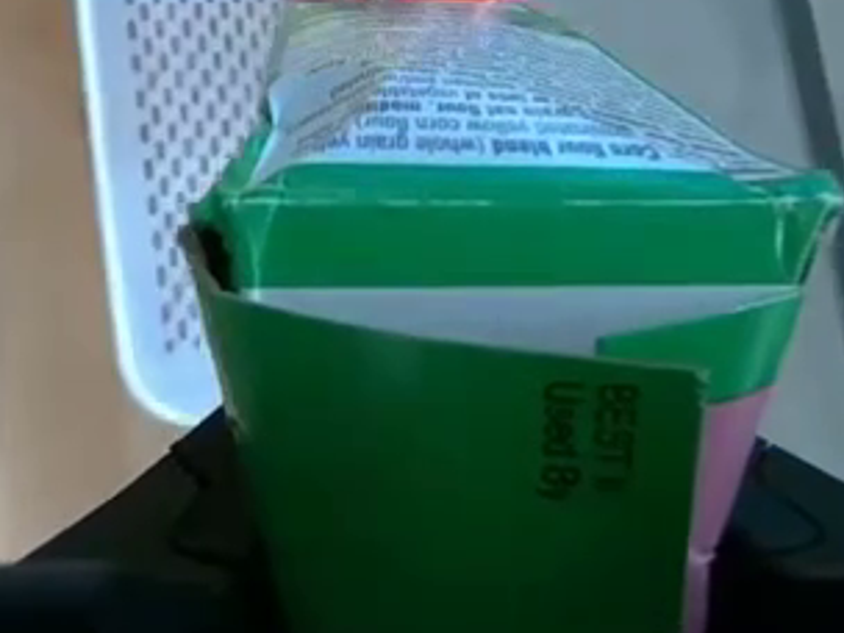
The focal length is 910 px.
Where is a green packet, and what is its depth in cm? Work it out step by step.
Pixel: (498, 251)
Edge pixels: (201, 299), (739, 470)
Apparent span = √((739 − 201)² + (470 − 299)²) = 565 px
Physical span ≈ 3.8 cm
Distance = focal length × physical span / apparent span = 910 × 3.8 / 565 = 6.1 cm
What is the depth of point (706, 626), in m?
0.06
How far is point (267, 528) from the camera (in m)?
0.06
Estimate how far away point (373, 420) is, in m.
0.06
